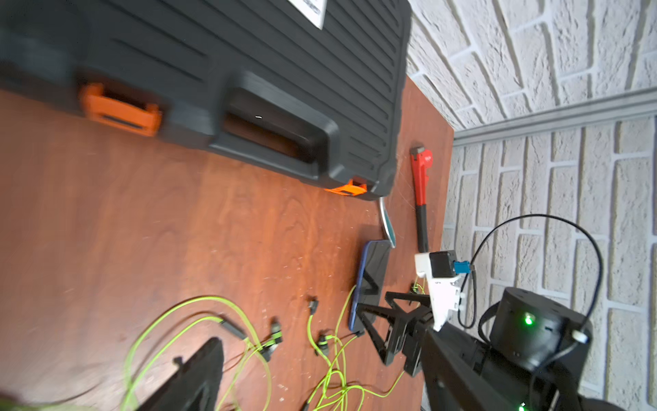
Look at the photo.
is the spot at pixel (311, 211) more distant from the lens than the spot at pixel (539, 241)
Answer yes or no.
Answer: No
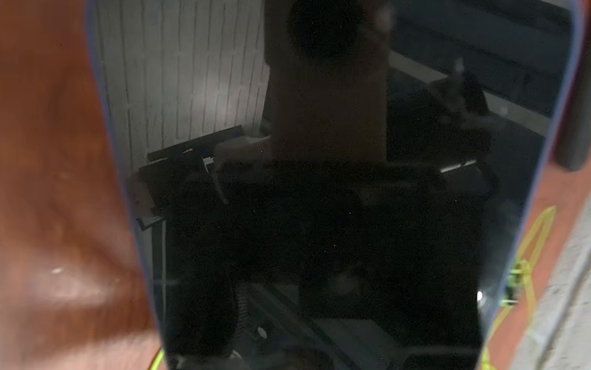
is the spot at pixel (588, 314) more distant from the lens than the spot at pixel (12, 170)
Answer yes or no.
Answer: Yes
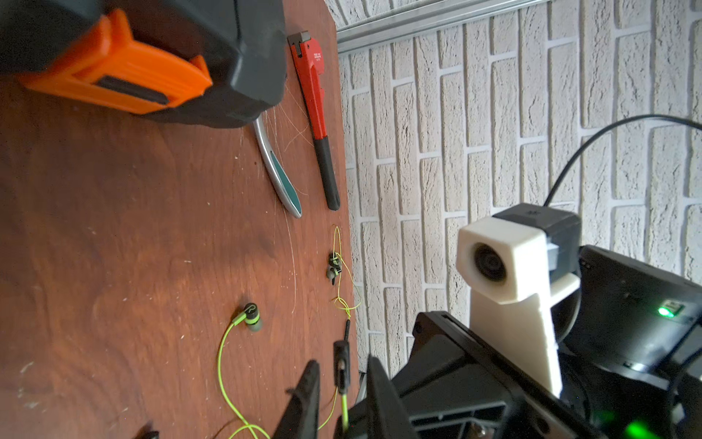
is the spot at pixel (202, 337) more distant from the lens than the spot at pixel (208, 115)
Answer yes or no.
Answer: Yes
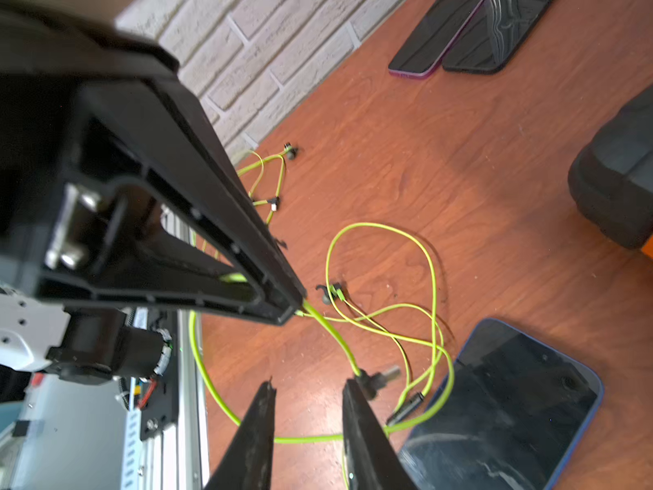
is the spot at pixel (392, 245) more distant from the lens than the spot at pixel (127, 461)
Answer yes or no.
Answer: No
